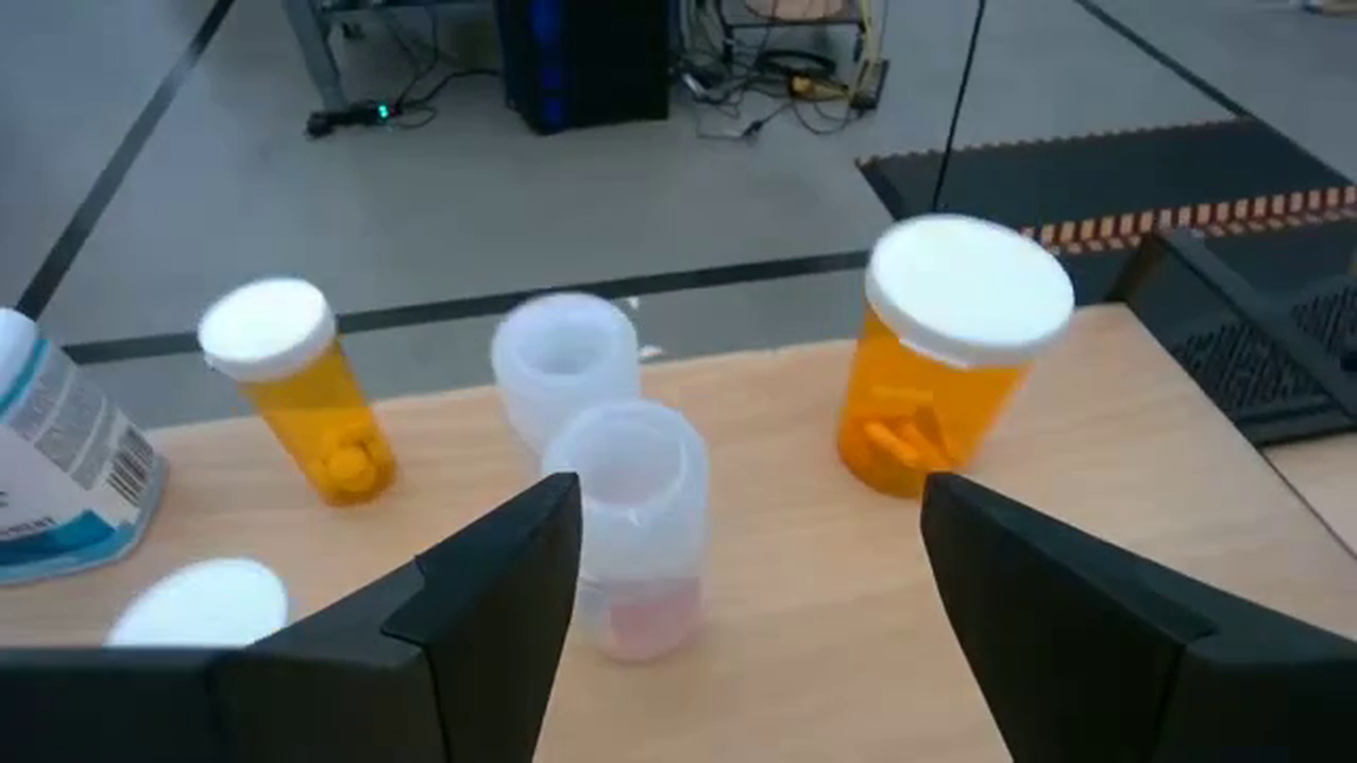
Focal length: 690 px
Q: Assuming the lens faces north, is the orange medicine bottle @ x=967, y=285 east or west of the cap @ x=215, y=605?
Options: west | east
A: east
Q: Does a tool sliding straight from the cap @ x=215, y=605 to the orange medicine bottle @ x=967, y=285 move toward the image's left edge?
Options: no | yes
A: no
